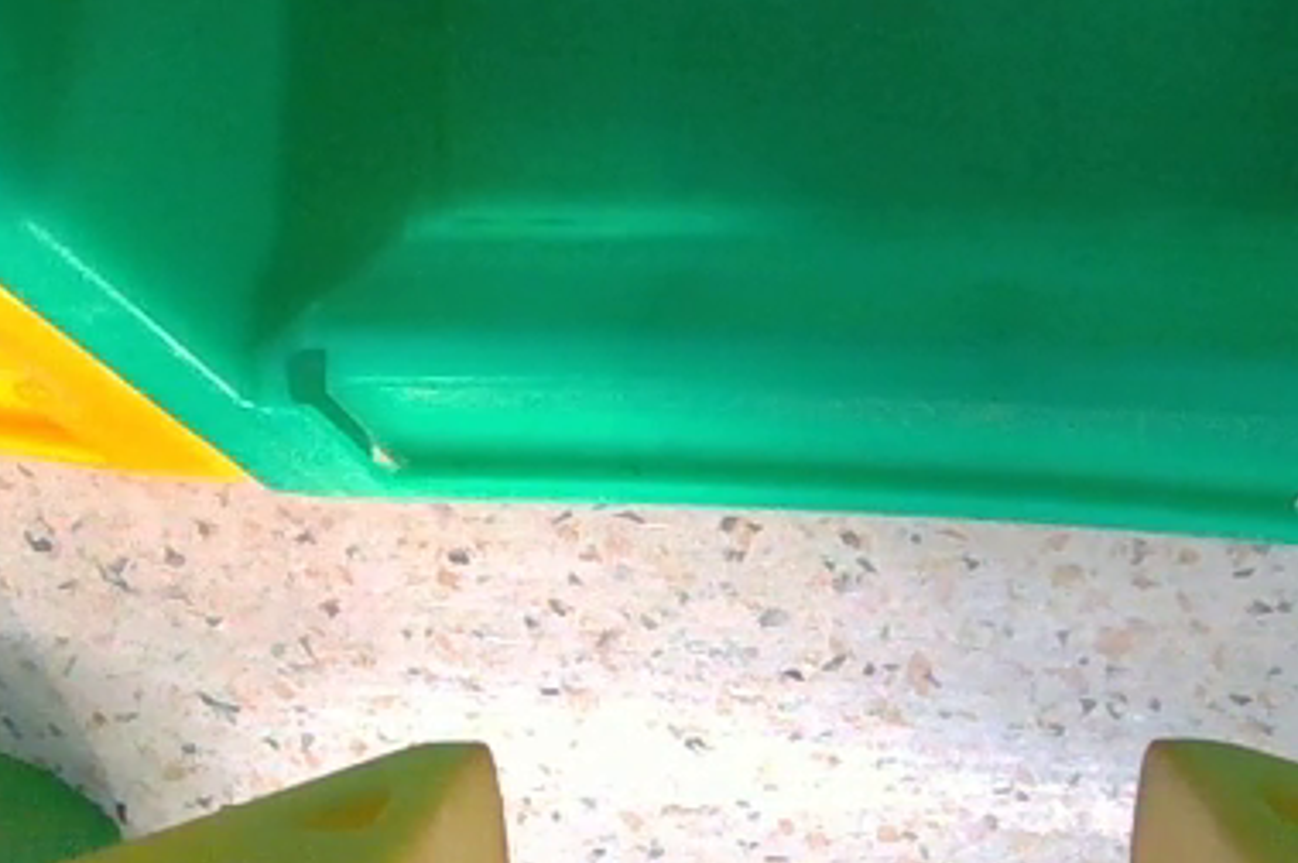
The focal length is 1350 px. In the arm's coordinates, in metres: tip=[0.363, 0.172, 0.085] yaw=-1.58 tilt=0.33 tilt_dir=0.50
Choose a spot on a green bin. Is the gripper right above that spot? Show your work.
Green bin: pixel (1258, 159)
Going straight down, the gripper lands at: (913, 495)
Gap right in the picture ≈ 0.039 m
Gap up in the picture ≈ 0.041 m
Picture right, in the arm's axes = (cos(yaw), sin(yaw)) = (cos(-1.58), sin(-1.58)) = (-0.009, -1.000)
Picture up, in the arm's axes = (-sin(yaw), cos(yaw)) = (1.000, -0.009)
Move = gap right × picture right + gap up × picture up = 0.039 × (-0.009, -1.000) + 0.041 × (1.000, -0.009) = (0.041, -0.039) m
New position = tip + move = (0.363, 0.172) + (0.041, -0.039) = (0.404, 0.133) m
Length of the move = √(0.041² + (-0.039)²) = 0.057 m
Lined up (within 0.02 m)? 0.057 ≥ 0.02, so no
